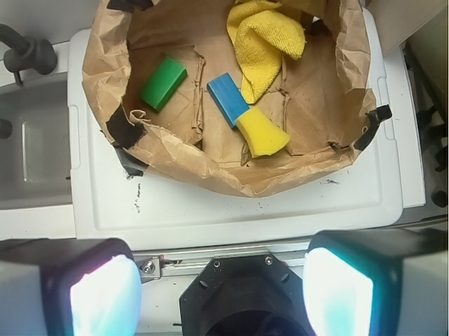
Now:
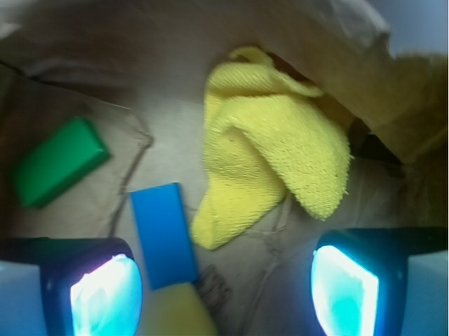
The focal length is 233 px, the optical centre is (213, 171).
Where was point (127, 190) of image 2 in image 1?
[201, 88]
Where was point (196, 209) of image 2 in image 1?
[240, 87]
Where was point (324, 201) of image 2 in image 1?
[297, 47]
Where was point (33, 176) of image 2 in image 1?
[152, 93]
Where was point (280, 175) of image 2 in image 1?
[276, 45]
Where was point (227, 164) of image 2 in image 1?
[249, 54]
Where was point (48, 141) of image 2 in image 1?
[154, 73]
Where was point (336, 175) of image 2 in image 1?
[299, 35]
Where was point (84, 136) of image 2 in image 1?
[173, 65]
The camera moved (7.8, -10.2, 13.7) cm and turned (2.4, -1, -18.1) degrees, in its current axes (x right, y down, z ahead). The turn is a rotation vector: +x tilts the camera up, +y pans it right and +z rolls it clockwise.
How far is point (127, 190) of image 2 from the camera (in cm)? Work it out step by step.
In image 1: (201, 88)
Lens distortion: small
With the camera's turn undone = (201, 88) rotated by (-2.4, 1, 18.1) degrees = (230, 100)
Shift in x = 230 − 127 = 103 px
Pixels from centre = 230 − 213 = 17 px
Depth = (focal length × move right − pixels from centre × move ahead) ÷ shift = (233 × 7.8 − 17 × 13.7) ÷ 103 = (1817.4 − 232.9) ÷ 103 = 1584.5 ÷ 103 = 15.4 cm
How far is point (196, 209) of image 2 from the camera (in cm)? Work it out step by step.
In image 1: (240, 87)
Lens distortion: small
With the camera's turn undone = (240, 87) rotated by (-2.4, 1, 18.1) degrees = (267, 110)
Shift in y = 110 − 209 = -99 px
Pixels from centre = 110 − 171 = -61 px
Depth = (focal length × move down − pixels from centre × move ahead) ÷ shift = (233 × (-10.2) − (-61) × 13.7) ÷ (-99) = (-2376.6 − (-835.7)) ÷ (-99) = -1540.9 ÷ (-99) = 15.6 cm
